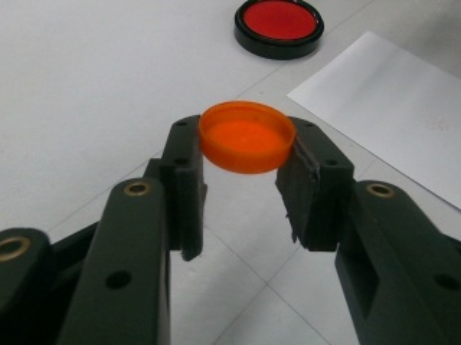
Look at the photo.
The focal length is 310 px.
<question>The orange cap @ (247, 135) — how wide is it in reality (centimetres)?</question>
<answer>3.1</answer>
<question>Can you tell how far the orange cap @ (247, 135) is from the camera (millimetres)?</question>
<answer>107</answer>
